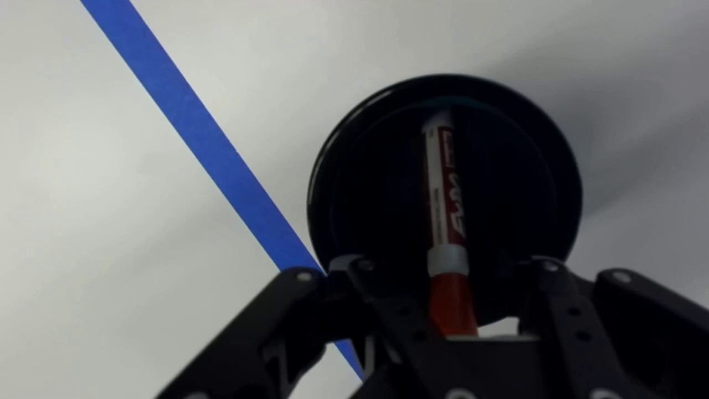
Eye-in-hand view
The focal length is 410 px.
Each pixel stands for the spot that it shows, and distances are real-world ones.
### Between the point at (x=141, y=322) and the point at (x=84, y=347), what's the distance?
5 centimetres

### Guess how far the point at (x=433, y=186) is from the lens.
18 centimetres

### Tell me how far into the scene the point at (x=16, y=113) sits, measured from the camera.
24 centimetres

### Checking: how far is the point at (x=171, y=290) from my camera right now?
27 centimetres

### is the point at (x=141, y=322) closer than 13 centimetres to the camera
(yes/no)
No

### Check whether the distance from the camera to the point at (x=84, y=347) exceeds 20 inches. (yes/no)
No

